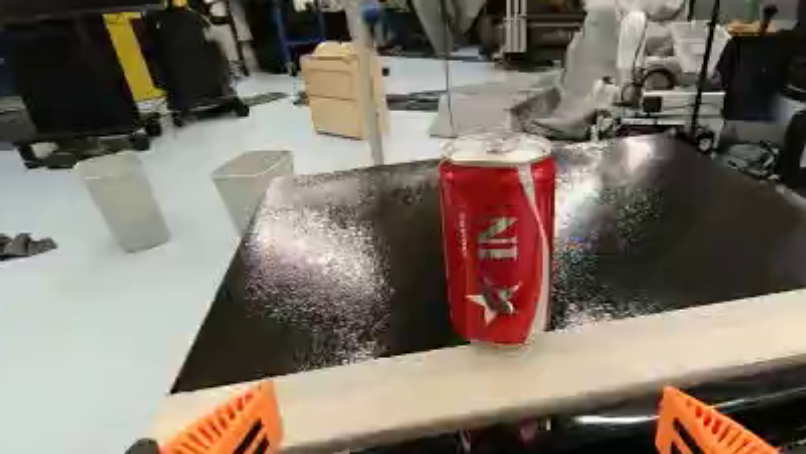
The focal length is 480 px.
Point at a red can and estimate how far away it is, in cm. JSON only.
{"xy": [497, 177], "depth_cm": 21.3}
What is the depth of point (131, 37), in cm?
413.4
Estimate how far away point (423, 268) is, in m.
0.35
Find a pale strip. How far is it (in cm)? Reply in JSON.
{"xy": [421, 394], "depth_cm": 24.0}
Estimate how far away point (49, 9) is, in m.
2.89
